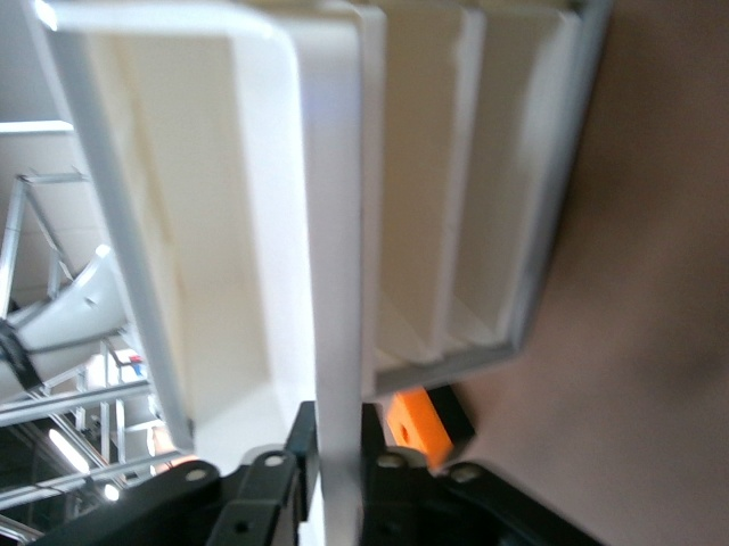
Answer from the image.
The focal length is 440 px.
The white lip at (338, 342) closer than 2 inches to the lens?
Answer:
No
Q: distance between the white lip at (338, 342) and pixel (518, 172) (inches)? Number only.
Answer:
10.3
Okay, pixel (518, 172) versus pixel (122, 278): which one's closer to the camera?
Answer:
pixel (122, 278)
